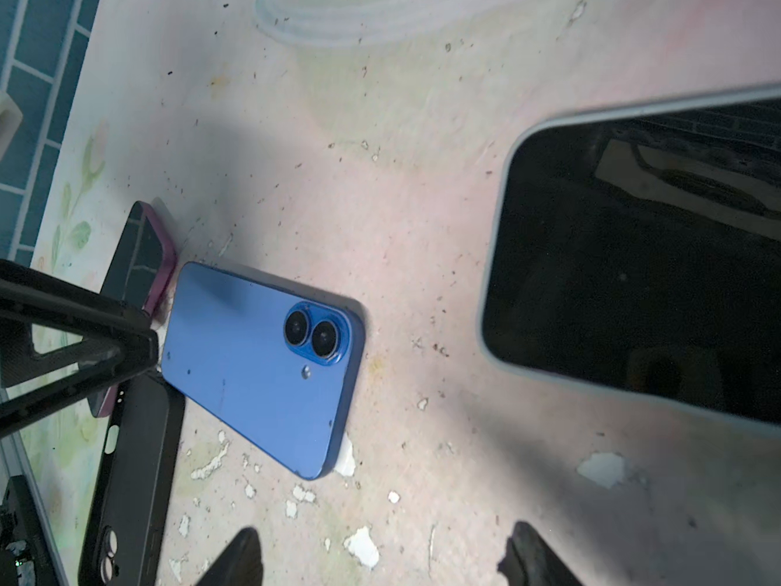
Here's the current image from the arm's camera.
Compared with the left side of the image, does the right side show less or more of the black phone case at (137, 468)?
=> less
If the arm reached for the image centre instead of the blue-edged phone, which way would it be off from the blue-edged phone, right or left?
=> right
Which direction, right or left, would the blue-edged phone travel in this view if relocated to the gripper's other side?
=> right
